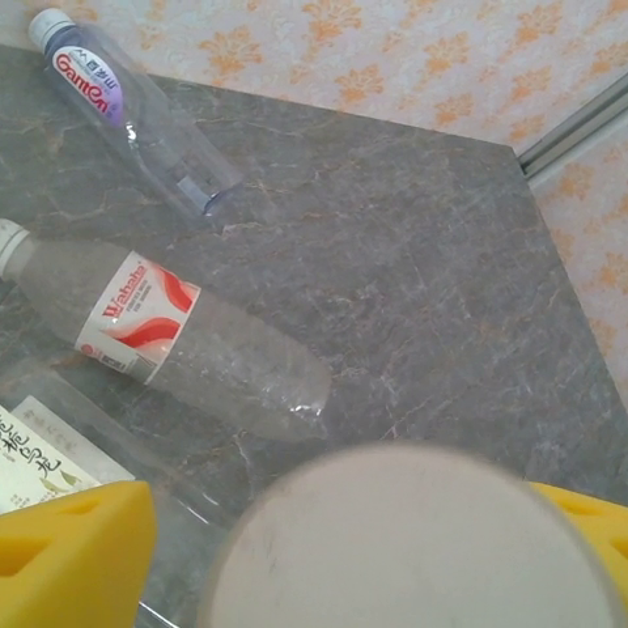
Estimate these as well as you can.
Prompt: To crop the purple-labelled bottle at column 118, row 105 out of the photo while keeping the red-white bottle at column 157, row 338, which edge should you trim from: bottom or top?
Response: Top

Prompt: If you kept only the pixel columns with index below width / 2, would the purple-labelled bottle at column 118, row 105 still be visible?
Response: Yes

